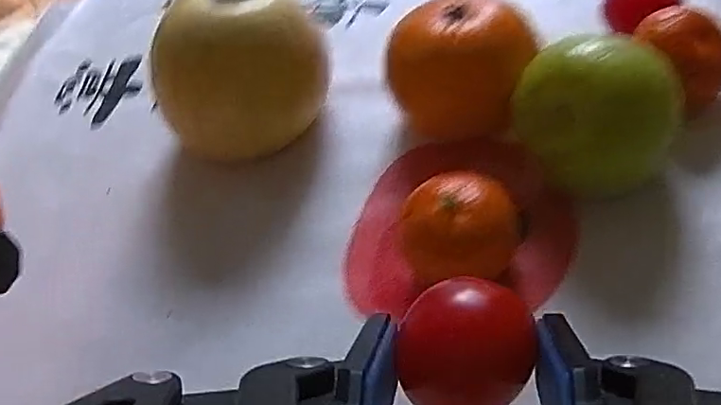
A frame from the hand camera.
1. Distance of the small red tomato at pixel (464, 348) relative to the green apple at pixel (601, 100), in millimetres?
They're about 112 millimetres apart.
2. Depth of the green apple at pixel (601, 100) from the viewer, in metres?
The depth is 0.214 metres.
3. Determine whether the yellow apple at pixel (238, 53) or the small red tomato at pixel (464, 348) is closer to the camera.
The small red tomato is closer.
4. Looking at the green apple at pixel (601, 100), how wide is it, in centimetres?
The green apple at pixel (601, 100): about 5.2 centimetres.
